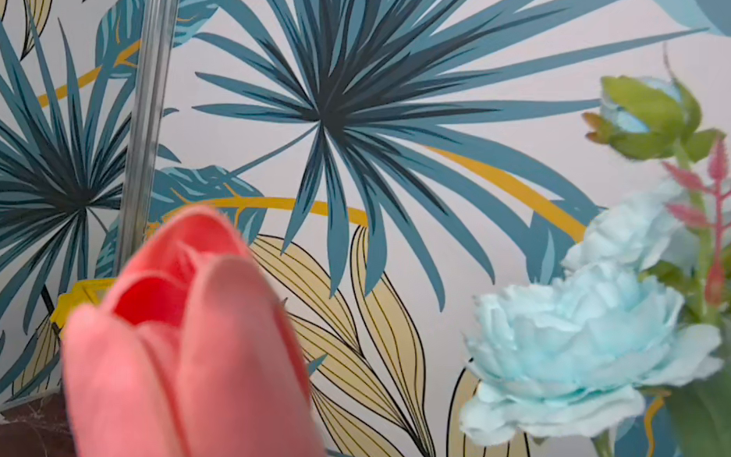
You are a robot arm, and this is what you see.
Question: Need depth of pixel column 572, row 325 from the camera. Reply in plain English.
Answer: Its depth is about 17.1 centimetres.

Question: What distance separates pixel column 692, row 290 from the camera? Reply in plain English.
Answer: About 19.1 centimetres from the camera.

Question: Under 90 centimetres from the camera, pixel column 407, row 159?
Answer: Yes.

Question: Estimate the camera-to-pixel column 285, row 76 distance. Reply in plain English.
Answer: That's 64.8 centimetres.

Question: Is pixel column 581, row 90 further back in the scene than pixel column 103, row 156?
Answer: No.

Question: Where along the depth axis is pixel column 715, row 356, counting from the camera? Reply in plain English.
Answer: Close to 18.2 centimetres.

